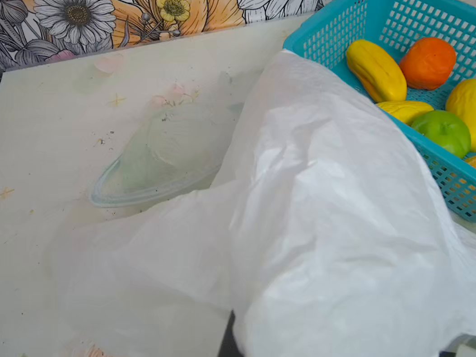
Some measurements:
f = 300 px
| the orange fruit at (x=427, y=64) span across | 6.9 cm |
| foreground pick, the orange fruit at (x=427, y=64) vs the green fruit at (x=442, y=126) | the green fruit |
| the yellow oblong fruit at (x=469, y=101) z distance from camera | 42.1 cm |
